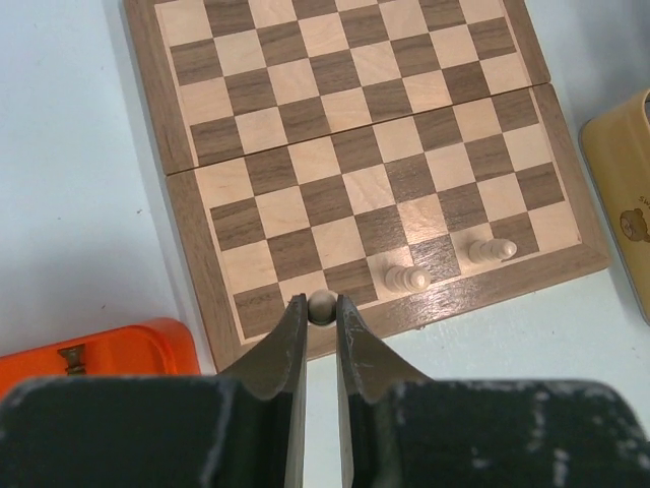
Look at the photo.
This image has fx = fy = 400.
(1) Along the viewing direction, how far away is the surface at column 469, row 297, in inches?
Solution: 10.8 inches
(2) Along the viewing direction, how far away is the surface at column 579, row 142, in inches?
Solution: 12.5 inches
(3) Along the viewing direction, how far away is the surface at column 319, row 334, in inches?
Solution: 10.4 inches
